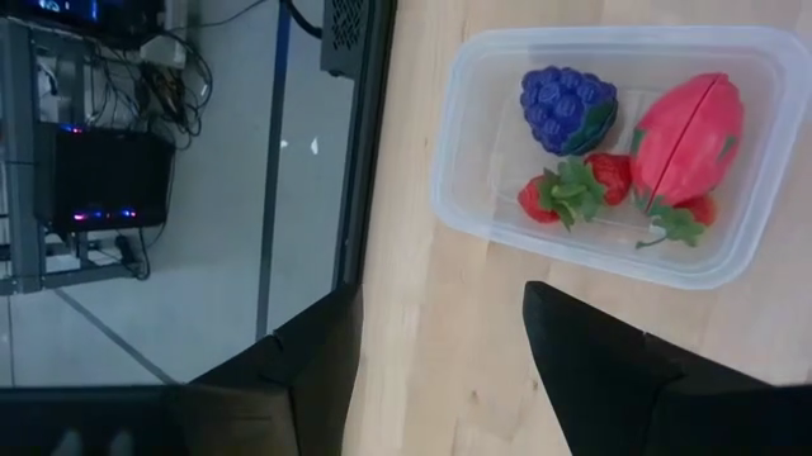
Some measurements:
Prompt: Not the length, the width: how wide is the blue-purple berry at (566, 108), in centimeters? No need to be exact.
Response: Something like 5 cm.

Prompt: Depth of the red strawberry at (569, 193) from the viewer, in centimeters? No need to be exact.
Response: Around 24 cm.

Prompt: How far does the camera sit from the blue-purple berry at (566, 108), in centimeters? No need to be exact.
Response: Looks like 22 cm.

